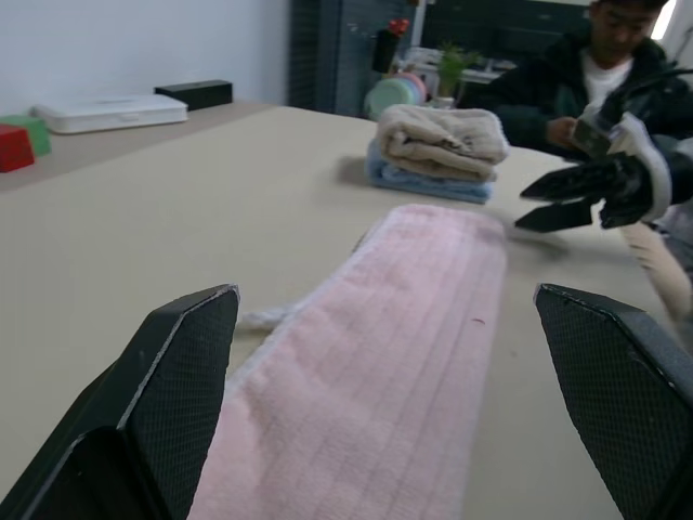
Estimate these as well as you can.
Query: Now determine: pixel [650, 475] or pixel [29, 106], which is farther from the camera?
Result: pixel [29, 106]
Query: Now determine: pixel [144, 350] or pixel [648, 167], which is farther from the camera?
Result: pixel [648, 167]
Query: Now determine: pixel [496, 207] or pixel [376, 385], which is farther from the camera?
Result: pixel [496, 207]
